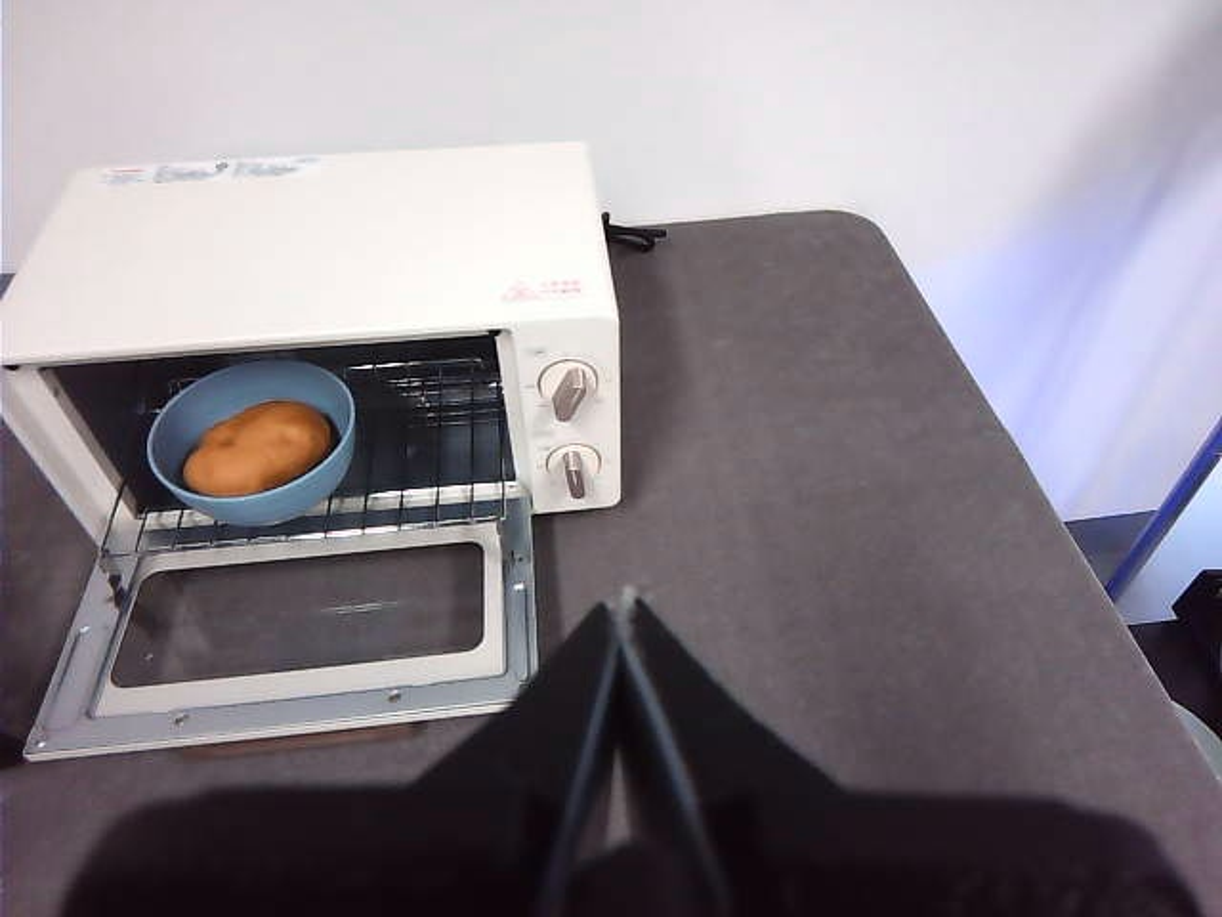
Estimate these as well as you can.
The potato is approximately 5.2 cm in width.
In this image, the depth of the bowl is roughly 51.4 cm.
